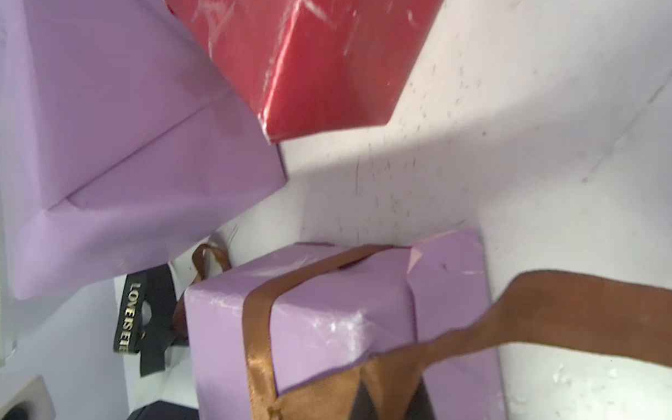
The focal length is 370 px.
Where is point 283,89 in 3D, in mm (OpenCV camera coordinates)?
(-19, -43, 141)

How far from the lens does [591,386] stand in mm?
137

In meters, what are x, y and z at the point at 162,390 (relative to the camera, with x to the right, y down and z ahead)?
(-0.212, 0.207, 0.534)

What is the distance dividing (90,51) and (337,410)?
21.2 centimetres

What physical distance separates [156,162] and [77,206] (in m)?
0.040

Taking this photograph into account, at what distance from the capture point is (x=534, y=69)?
13.5 cm

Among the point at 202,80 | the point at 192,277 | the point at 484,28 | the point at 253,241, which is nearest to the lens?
the point at 484,28

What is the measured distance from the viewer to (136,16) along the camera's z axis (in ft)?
0.768

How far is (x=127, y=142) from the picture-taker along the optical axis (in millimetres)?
213

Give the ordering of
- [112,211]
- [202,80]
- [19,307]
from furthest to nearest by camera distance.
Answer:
[19,307] > [202,80] > [112,211]

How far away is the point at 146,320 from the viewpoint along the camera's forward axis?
548mm

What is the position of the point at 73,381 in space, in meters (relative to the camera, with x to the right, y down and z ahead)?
(-0.397, 0.240, 0.672)

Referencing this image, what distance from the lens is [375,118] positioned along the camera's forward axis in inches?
7.30

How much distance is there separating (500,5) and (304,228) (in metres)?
0.179

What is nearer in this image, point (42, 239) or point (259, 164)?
point (42, 239)

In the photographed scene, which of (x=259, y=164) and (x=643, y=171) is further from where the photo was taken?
(x=259, y=164)

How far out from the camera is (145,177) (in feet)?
0.708

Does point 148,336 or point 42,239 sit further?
point 148,336

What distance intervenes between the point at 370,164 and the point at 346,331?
0.344 feet

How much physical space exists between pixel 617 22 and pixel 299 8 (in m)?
0.112

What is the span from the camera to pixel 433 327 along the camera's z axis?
0.466 feet

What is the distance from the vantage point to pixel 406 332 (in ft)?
0.438

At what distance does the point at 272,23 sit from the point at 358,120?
61 millimetres
